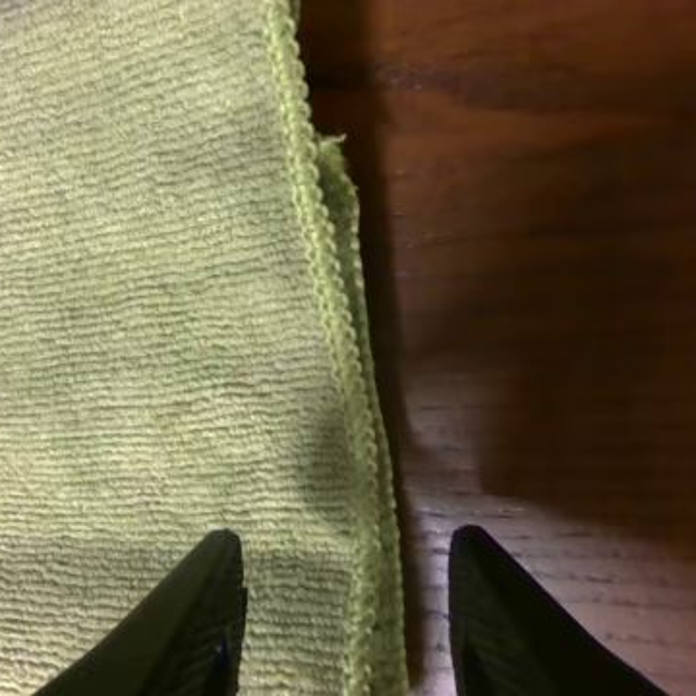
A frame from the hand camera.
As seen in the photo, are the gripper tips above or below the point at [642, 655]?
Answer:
Above
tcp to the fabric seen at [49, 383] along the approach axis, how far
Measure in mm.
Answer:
45 mm
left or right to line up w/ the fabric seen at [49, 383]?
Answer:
Left
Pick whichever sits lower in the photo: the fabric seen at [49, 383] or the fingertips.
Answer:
The fingertips
